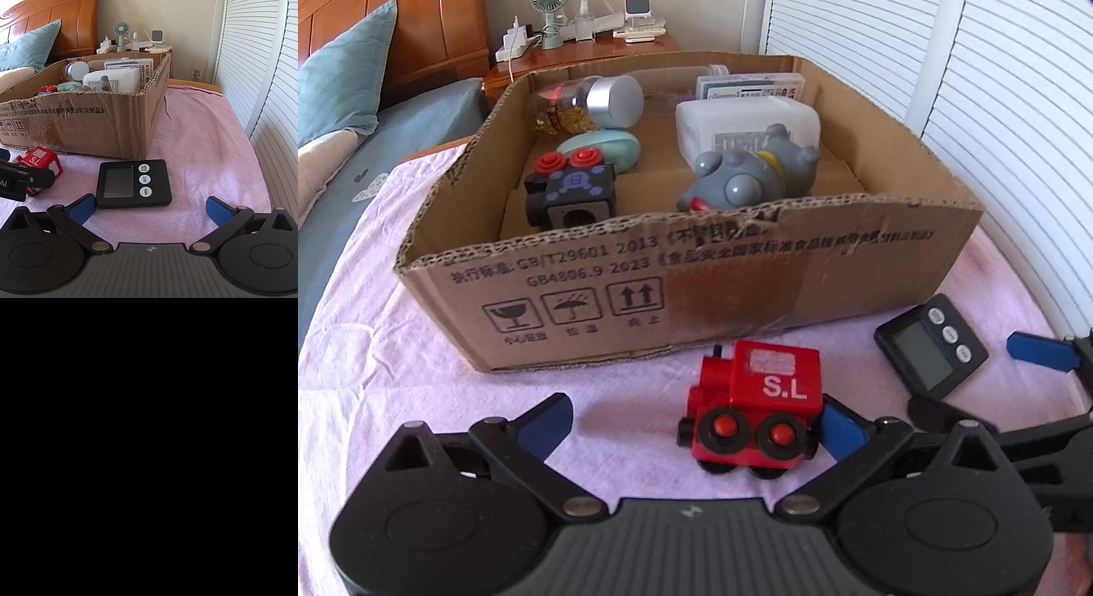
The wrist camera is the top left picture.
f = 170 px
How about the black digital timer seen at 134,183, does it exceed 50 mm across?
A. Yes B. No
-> A
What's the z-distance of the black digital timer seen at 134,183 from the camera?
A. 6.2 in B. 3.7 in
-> A
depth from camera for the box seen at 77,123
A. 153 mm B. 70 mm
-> A
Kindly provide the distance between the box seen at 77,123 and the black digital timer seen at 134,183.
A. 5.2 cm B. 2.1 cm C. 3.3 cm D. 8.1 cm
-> D
